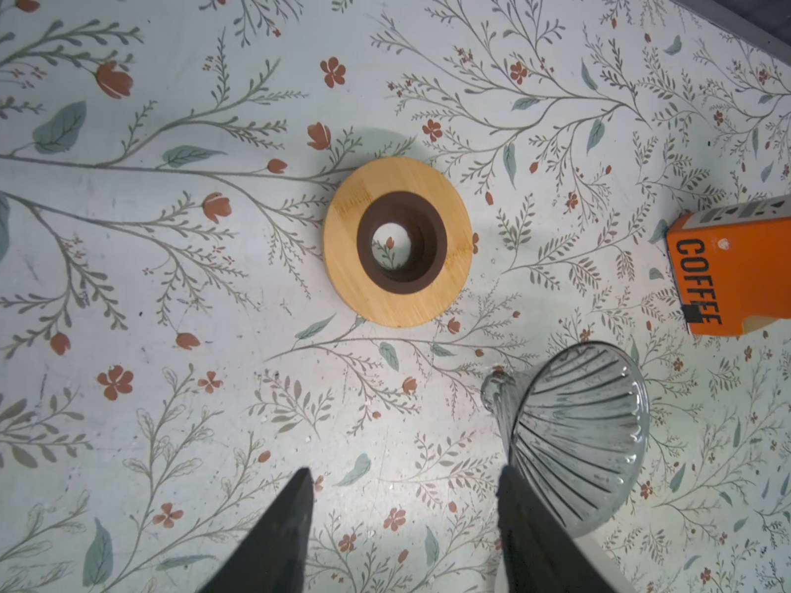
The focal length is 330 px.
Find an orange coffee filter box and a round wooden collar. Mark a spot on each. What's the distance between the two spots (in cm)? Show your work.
Orange coffee filter box: at (761, 256), depth ≈ 27.6 cm
Round wooden collar: at (395, 190), depth ≈ 20.5 cm
Offset in the image plane ≈ 30.3 cm
Depth offset = 27.6 - 20.5 = 7.1 cm
Distance = √(offset in the image plane² + depth offset²) = √(30.3² + 7.1²) = 31.1 cm
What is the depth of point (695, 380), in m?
0.364
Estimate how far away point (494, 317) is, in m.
0.268
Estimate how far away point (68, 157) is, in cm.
17.0
